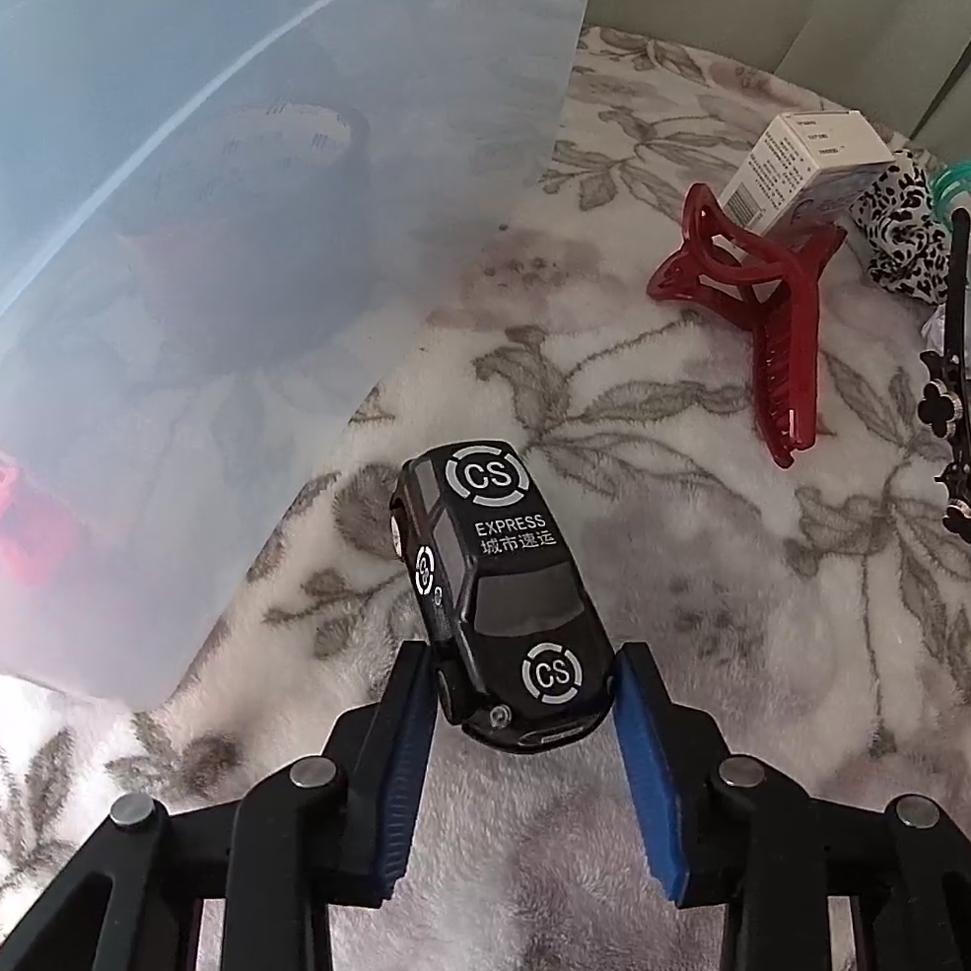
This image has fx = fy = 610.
Reading the photo as a north-up map, which of the black headband or the black toy car would you reach first when walking in from its northern edge?
The black headband.
Which side of the black headband is the midpoint between the black toy car and the black headband, right or left?
Left.
To widen the gap between the black headband and the black toy car by moving only the black headband, should it be shoved right or left in the image?
Right.
Reading the photo row by row from the top, which of the black headband or the black toy car would you reach first?
The black headband.
